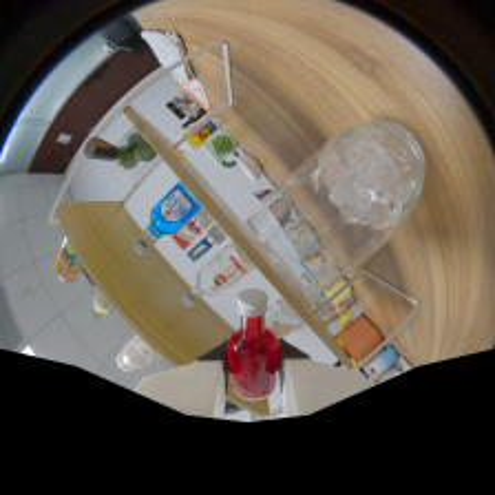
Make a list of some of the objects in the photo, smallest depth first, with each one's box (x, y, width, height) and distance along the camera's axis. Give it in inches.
clear glass of ice: [312, 122, 112, 108], 3.0 in
clear glass jar: [247, 122, 179, 176], 3.2 in
blue bottle: [133, 181, 68, 73], 7.1 in
clear glass bottle: [181, 243, 73, 64], 7.7 in
clear glass bottle: [117, 336, 44, 35], 8.7 in
light blue can: [369, 347, 31, 29], 18.5 in
green plant: [212, 135, 22, 20], 21.7 in
brown box: [338, 314, 47, 48], 23.8 in

